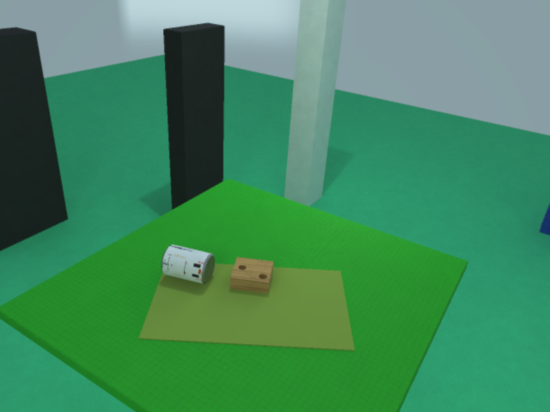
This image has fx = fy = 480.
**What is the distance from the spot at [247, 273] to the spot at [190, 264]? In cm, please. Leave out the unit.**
14

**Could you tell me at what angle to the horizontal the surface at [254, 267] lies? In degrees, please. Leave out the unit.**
0

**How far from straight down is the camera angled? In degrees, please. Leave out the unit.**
61

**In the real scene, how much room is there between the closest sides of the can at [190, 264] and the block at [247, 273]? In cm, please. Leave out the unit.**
5

